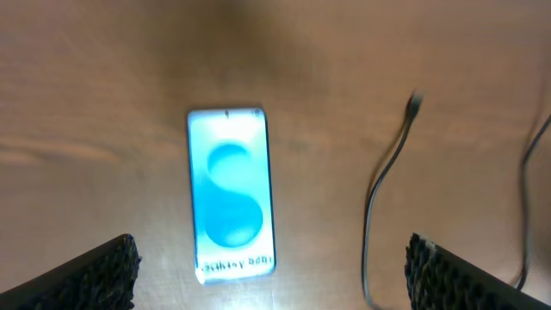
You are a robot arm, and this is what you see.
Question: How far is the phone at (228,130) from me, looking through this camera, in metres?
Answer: About 0.26 metres.

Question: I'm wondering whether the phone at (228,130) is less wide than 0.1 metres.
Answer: Yes.

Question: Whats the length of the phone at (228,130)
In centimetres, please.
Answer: It comes to about 16 centimetres.

